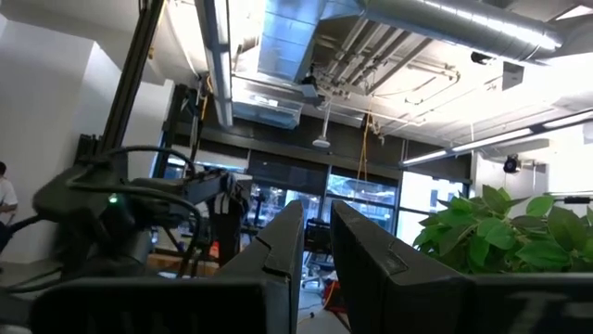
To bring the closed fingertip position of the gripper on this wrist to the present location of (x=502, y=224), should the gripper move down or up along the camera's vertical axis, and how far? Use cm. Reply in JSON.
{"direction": "down", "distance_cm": 3.9}

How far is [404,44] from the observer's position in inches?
113.57

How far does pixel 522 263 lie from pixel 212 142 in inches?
189.32

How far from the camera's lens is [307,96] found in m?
3.880

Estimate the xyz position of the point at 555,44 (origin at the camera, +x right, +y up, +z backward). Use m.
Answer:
(1.677, 0.782, -1.936)

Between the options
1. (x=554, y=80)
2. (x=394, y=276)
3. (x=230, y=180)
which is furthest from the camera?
(x=554, y=80)

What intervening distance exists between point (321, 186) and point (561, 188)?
3.385 metres

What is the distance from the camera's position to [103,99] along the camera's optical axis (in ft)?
12.341

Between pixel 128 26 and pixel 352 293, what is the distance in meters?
4.110

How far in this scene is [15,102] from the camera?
3.314 m

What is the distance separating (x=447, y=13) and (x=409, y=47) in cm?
115.3

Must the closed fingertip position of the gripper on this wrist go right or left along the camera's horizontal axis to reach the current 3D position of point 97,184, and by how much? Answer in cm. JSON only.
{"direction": "left", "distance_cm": 19.1}

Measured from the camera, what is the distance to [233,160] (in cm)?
481.1

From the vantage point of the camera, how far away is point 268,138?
4.869 meters

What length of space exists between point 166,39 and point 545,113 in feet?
13.956

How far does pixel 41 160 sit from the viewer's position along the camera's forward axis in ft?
10.724

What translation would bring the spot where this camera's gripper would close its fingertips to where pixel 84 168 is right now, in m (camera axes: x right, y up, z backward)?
(-0.208, 0.017, -0.174)

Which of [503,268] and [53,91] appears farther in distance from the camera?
[53,91]

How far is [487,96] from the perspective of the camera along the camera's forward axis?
3262mm

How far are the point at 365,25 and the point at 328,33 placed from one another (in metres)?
0.405

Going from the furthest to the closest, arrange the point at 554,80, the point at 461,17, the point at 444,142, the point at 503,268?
the point at 444,142, the point at 554,80, the point at 461,17, the point at 503,268

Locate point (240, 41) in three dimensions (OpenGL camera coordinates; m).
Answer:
(-0.612, 1.405, -3.398)

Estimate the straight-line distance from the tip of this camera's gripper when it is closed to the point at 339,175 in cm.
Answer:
477.0

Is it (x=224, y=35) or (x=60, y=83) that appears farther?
(x=60, y=83)

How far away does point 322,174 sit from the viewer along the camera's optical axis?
4.836m

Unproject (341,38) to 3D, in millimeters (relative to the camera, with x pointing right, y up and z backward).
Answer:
(470, 1299, -3075)

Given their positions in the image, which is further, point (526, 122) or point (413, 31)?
point (526, 122)
